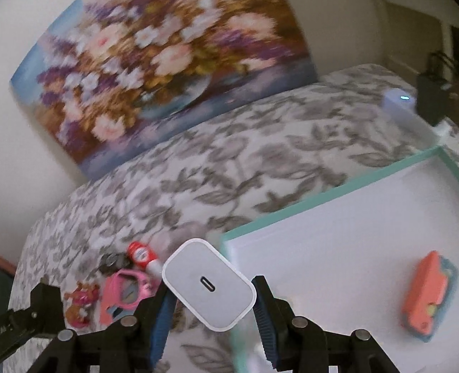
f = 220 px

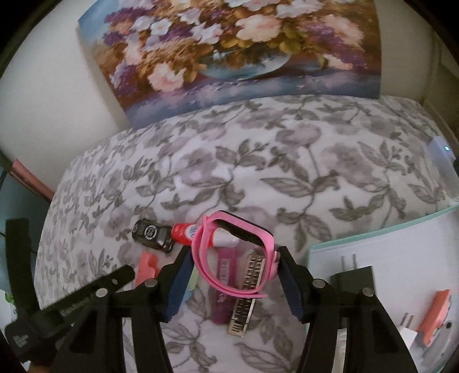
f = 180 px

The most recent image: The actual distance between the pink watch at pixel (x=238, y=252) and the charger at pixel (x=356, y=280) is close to 11.9 cm.
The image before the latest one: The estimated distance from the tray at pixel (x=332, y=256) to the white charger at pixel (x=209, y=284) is 14.3 cm.
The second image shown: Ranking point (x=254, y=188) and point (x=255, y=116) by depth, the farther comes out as point (x=255, y=116).
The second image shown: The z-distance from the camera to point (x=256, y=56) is 22.9 cm.
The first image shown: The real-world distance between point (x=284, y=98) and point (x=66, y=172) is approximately 63.0 cm.
